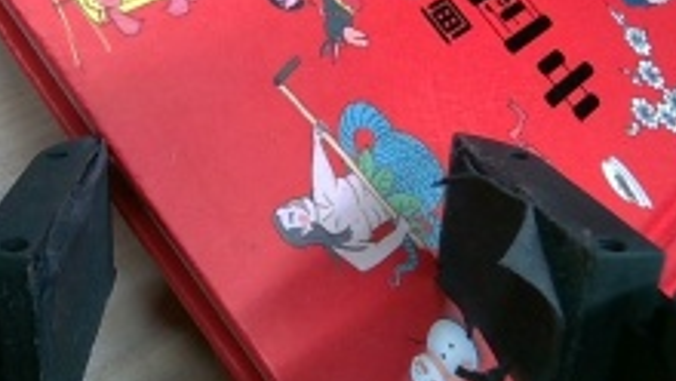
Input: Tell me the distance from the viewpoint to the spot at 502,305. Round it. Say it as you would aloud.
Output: three inches
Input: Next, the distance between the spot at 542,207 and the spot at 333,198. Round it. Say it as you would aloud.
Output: one inch
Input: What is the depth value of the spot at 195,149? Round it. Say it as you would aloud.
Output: three inches
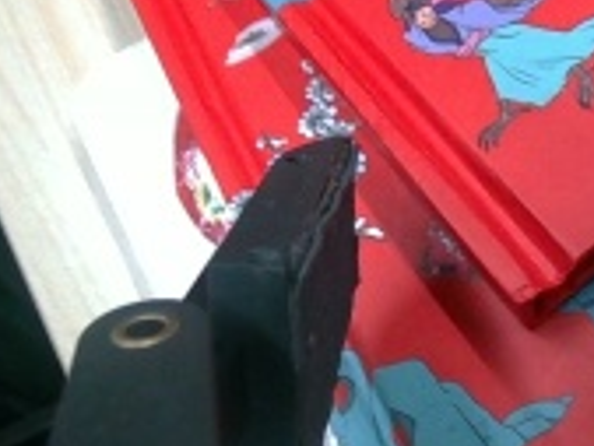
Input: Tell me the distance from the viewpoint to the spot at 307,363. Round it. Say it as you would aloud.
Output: three inches
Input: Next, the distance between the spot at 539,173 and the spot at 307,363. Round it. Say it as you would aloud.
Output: two inches
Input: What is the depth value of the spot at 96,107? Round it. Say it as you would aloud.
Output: seven inches
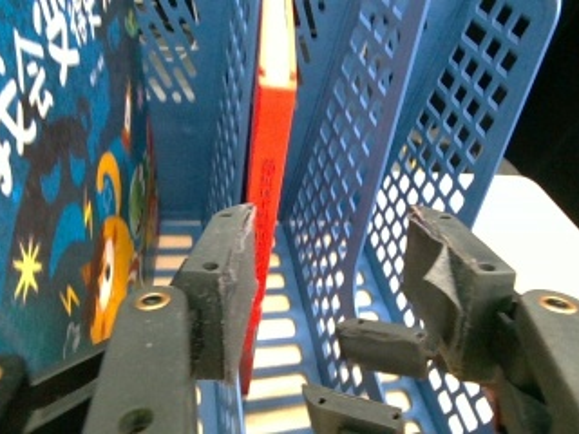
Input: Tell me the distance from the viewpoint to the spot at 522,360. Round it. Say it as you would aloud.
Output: three inches
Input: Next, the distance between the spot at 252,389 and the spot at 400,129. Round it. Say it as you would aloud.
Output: ten inches
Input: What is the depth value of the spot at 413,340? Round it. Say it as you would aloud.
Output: seven inches
